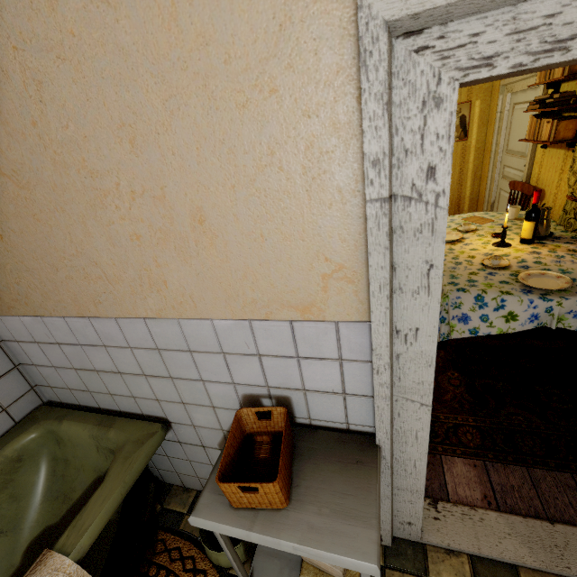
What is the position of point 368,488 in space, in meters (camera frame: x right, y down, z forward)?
(0.30, 0.75, 1.08)

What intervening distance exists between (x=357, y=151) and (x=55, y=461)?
244 cm

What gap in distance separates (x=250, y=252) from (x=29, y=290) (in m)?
1.26

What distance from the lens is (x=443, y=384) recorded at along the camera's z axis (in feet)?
8.15

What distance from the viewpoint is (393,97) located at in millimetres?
690

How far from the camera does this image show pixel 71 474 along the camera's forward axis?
1.78 metres

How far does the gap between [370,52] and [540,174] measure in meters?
4.25

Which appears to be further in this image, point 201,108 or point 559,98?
point 559,98

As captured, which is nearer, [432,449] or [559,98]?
[432,449]

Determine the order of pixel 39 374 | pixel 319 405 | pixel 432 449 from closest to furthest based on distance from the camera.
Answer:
1. pixel 319 405
2. pixel 39 374
3. pixel 432 449

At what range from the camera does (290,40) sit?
69cm

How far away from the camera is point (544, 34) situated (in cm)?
58

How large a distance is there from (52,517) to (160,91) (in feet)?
7.77

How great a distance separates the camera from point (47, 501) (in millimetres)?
1753

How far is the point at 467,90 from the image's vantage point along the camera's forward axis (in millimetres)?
5113

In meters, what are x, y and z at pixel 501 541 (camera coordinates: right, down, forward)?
(1.12, 1.33, 1.52)

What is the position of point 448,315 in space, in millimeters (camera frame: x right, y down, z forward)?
(1233, 205, 2223)

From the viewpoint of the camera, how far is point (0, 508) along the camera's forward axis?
1611 mm

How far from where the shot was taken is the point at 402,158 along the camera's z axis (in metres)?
0.75

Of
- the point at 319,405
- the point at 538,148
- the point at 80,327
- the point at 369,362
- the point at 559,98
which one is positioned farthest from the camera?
the point at 538,148

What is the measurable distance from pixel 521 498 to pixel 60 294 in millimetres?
2767

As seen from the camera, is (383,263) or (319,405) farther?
(319,405)

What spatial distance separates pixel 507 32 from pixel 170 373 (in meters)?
1.67
